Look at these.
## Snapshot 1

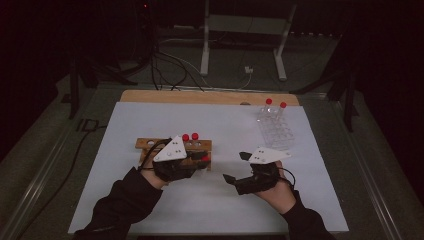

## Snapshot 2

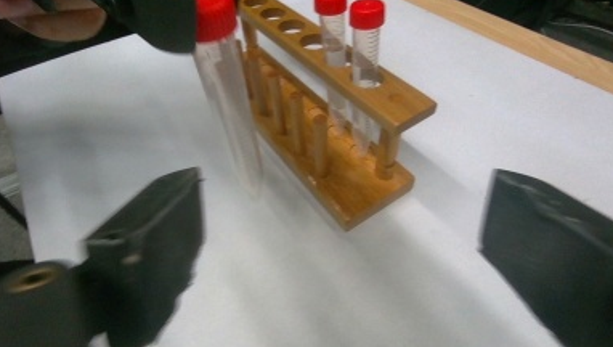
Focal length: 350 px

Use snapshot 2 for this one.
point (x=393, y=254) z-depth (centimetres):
24.2
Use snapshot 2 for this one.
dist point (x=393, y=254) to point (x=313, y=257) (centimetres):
5.5
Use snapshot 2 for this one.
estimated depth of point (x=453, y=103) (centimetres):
34.2
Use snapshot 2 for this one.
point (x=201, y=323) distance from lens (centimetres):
21.5
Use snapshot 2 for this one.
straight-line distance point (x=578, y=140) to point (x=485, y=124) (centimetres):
7.7
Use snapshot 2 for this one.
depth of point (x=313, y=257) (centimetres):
24.2
